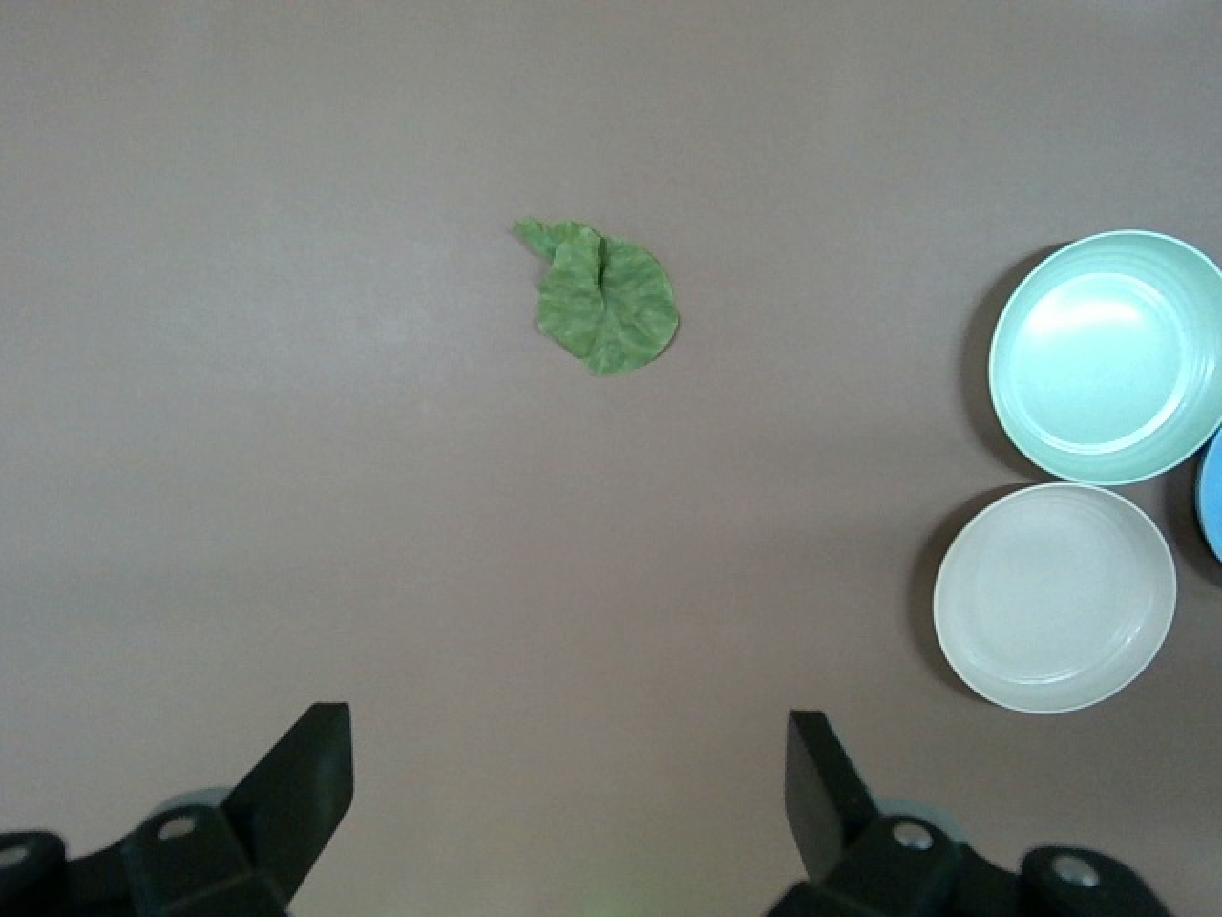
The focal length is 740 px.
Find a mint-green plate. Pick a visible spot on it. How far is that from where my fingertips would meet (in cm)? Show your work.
Where the fingertips would meet: pixel (570, 746), depth ≈ 16.4 cm
Mint-green plate: pixel (1104, 373), depth ≈ 59.4 cm
Ahead = object depth − fingertip depth = 59.4 − 16.4 = 43.0 cm
Right of the fingertips ≈ 40.5 cm
Down from the fingertips ≈ -13.8 cm
Straight-line distance = √(ahead² + right² + down²) = √(43.0² + 40.5² + (-13.8)²) = 60.7 cm
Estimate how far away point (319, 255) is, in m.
0.603
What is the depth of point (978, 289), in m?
0.594
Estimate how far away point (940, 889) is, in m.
0.095
